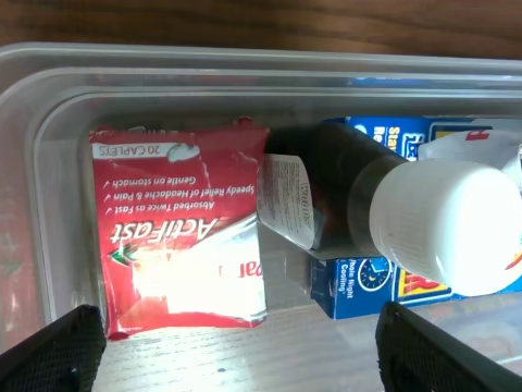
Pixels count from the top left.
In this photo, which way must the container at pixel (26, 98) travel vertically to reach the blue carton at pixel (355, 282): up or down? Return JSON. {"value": "down"}
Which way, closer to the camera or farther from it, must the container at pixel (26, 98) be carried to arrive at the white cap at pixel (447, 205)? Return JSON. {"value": "closer"}
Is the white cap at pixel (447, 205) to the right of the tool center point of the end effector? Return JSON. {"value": true}
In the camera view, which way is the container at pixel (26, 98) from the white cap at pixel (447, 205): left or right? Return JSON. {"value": "left"}
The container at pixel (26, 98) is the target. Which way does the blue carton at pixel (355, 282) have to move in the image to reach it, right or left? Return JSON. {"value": "left"}
